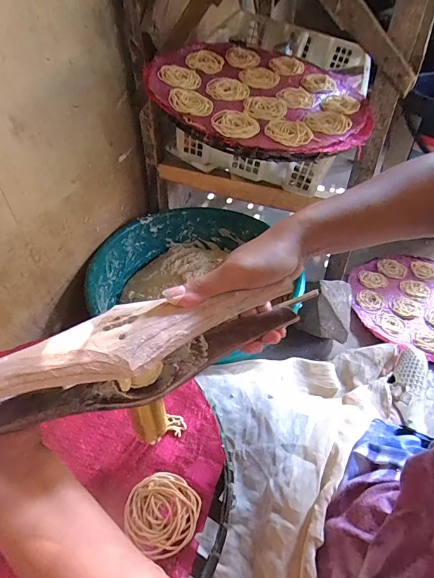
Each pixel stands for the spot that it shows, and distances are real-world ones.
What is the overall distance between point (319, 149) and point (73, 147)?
1.395 ft

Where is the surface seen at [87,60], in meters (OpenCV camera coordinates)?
(-0.218, -0.386, 0.604)

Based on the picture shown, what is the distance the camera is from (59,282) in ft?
2.208

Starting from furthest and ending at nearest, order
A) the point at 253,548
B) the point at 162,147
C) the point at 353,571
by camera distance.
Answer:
the point at 162,147 > the point at 253,548 > the point at 353,571

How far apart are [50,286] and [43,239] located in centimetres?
9.1

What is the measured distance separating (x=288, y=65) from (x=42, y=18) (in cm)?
39.7

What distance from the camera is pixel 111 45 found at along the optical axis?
2.100 ft

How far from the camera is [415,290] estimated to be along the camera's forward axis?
89.4cm

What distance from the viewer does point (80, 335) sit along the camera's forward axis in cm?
26.9

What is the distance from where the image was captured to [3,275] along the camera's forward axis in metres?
0.556

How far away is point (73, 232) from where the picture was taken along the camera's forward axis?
678 mm

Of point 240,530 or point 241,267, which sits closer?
point 241,267

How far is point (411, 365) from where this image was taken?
0.660 metres

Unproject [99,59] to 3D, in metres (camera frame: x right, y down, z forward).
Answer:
(-0.206, -0.401, 0.626)

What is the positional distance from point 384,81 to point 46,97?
52.4 cm

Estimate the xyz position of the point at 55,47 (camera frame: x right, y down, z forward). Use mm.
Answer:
(-245, -366, 543)

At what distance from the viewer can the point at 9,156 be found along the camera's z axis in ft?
1.711

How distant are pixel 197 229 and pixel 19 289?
17.24 inches

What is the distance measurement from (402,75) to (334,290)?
15.13 inches

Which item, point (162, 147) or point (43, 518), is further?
point (162, 147)

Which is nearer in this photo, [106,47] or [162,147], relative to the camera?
[106,47]

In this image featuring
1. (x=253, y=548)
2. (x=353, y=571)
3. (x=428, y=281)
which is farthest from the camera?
(x=428, y=281)

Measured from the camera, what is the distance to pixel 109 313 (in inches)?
11.29
